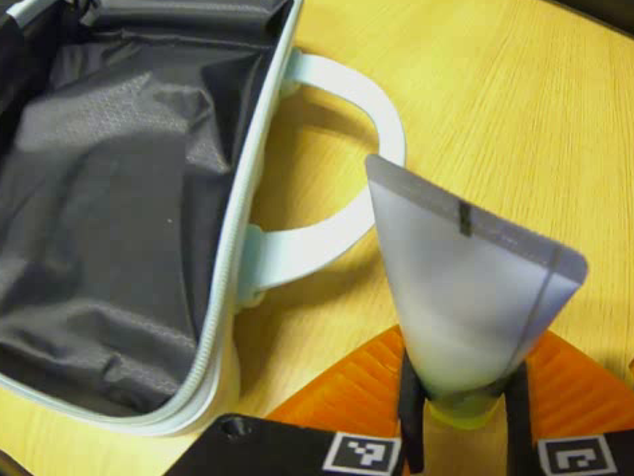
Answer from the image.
Input: Let me know the depth of the spot at column 174, row 85.
Output: 27.4 cm
Input: How far is the table at column 582, row 117 from where the picture was taken?
Output: 30.6 cm
Input: Where in the image can you see a frosted tube?
Output: column 471, row 284
